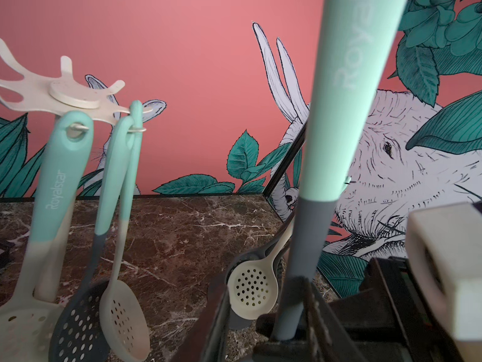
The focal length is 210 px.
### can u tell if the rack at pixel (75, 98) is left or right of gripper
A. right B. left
B

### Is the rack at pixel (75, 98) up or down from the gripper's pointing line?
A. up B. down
A

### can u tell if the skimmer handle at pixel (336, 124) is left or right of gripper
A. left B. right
B

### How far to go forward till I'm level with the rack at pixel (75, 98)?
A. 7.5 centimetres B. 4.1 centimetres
A

